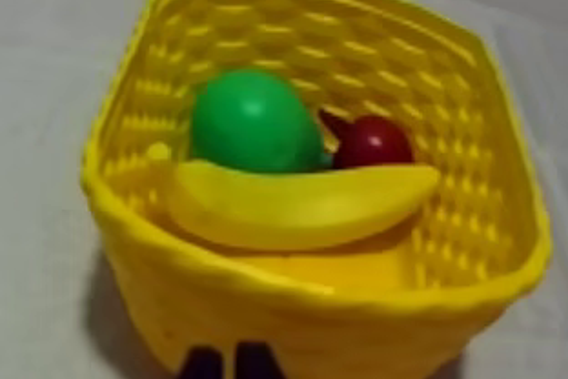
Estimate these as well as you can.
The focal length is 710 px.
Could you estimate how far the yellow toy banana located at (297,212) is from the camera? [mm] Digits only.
352
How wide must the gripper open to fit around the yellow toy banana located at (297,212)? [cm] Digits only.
3.7
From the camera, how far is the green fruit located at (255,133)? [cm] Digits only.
35.5
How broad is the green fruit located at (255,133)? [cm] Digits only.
6.5
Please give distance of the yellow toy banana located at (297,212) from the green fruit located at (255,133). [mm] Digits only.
44
